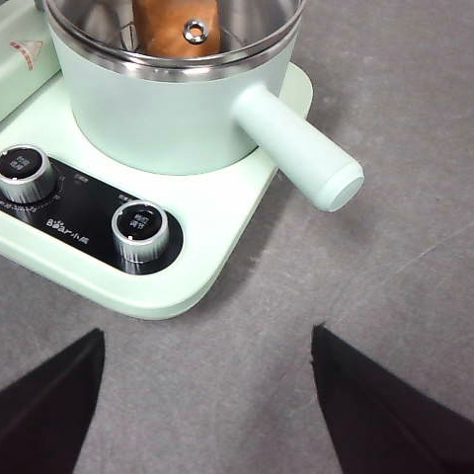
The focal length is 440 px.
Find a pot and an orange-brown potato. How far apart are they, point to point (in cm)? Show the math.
Pot: pixel (171, 110), depth ≈ 25.9 cm
Orange-brown potato: pixel (171, 24), depth ≈ 27.7 cm
Difference across the image ≈ 5.8 cm
Depth difference = 27.7 - 25.9 = 1.8 cm
Total distance = sqrt(difference across the image^2 + depth difference^2) = sqrt(5.8^2 + 1.8^2) = 6.1 cm
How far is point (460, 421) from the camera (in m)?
0.077
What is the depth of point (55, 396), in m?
0.091
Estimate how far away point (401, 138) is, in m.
0.424
